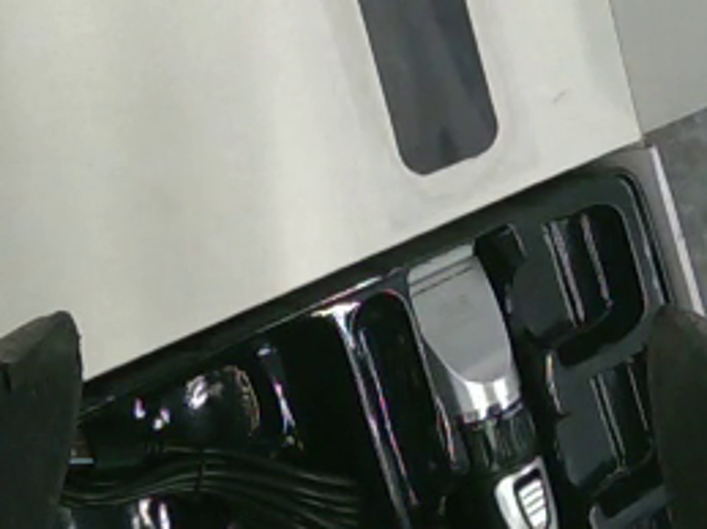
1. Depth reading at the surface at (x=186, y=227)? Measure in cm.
29.5
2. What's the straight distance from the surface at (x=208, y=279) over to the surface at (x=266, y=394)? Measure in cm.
5.4
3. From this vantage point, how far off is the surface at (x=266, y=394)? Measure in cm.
33.7
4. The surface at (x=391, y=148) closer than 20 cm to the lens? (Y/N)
N
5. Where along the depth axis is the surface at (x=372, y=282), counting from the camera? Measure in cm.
35.0
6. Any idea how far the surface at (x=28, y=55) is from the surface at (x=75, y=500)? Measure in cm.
12.0
